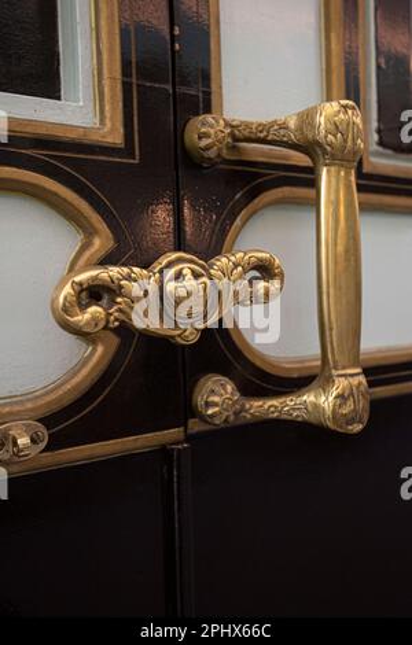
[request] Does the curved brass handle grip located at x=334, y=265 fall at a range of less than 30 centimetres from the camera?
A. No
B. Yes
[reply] A
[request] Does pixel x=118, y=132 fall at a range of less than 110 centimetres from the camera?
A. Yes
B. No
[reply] A
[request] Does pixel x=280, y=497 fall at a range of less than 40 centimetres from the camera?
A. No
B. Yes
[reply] A
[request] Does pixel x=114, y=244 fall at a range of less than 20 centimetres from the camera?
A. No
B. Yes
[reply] A
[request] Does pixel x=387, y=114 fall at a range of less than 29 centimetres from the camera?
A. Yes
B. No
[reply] B
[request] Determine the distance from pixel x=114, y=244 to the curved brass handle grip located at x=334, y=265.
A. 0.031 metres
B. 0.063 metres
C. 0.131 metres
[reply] C
